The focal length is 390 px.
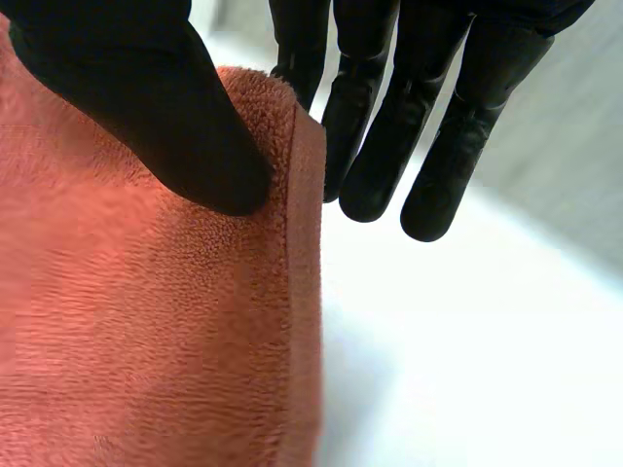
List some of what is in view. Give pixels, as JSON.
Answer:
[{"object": "towel", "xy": [146, 340]}]

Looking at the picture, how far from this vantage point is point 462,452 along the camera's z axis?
0.371 m

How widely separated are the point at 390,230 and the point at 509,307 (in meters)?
0.182

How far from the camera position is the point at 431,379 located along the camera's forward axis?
1.350 ft

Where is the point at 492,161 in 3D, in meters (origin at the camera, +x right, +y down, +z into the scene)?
(0.322, -0.121, 0.668)

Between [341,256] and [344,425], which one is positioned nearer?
[344,425]

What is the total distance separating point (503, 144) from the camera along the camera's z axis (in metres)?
0.648

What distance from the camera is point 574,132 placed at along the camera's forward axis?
58.1 cm

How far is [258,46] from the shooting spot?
0.831m

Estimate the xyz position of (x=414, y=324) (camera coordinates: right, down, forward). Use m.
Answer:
(0.124, 0.110, 0.448)

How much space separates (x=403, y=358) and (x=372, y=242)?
154mm

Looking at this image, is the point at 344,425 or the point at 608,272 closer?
the point at 344,425

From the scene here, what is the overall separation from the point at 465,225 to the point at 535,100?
238 millimetres

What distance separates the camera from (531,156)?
0.628 m

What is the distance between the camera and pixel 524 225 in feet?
1.961

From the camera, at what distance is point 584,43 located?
543mm

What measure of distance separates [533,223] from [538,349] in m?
0.225
